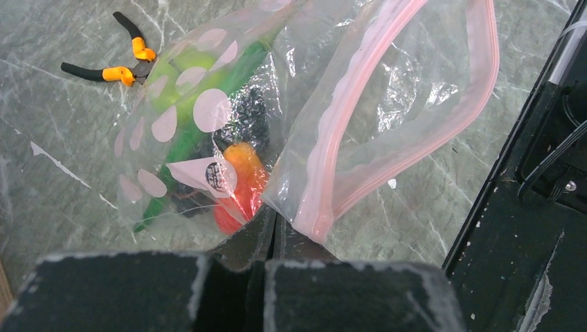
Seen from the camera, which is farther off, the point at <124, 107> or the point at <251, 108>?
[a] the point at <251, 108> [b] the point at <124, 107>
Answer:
[b]
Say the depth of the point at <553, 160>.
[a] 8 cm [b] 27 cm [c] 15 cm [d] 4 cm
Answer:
[b]
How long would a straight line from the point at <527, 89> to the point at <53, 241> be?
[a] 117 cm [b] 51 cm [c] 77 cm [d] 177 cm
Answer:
[b]
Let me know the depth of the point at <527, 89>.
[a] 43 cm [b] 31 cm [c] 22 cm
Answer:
[b]
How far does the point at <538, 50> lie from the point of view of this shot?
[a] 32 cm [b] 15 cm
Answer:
[a]
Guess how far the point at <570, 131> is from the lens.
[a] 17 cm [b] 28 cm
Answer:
[b]
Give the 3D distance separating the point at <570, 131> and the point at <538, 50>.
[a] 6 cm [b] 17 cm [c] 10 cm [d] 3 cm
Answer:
[c]
